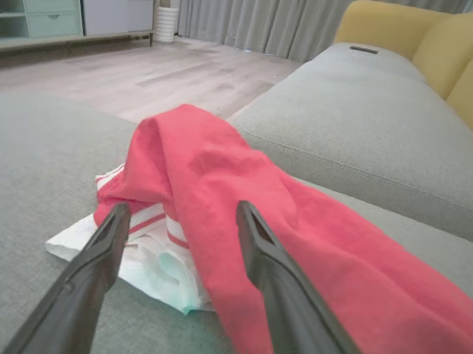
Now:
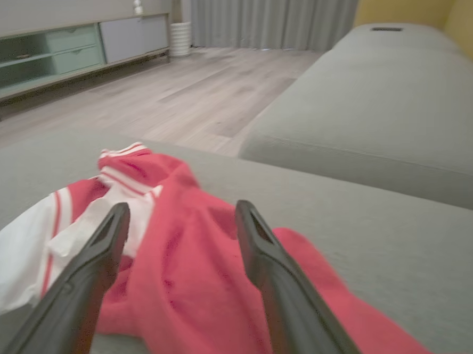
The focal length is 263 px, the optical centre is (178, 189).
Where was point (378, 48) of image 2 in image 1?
[356, 66]
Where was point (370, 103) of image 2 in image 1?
[348, 115]
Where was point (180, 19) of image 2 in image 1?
[168, 4]
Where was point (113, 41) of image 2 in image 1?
[94, 13]
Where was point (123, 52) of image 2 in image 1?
[105, 26]
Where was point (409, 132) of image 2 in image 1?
[382, 148]
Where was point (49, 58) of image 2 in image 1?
[22, 18]
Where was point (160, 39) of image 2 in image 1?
[145, 20]
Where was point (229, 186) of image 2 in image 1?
hidden
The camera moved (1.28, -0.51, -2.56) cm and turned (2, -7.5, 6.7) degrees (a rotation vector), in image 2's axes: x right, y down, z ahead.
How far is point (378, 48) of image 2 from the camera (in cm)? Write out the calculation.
In image 1: (356, 66)
Lens distortion: too large to triangulate
Depth by eye: about 99.5 cm
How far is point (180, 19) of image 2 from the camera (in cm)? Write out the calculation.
In image 1: (168, 4)
Lens distortion: small
With the camera's turn undone = (168, 4) rotated by (-2, 7.5, -6.7) degrees = (182, 18)
Shift in x = 182 - 180 = 2 px, too small to triangulate
Depth by eye: about 310.6 cm
